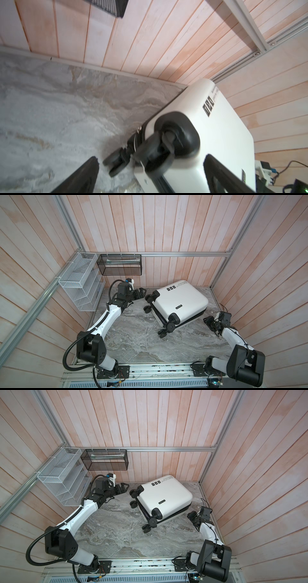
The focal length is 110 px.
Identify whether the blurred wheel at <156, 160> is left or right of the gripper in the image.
It's right for the blurred wheel at <156, 160>.
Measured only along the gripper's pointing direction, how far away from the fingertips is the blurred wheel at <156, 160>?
2.1in in the pointing direction.
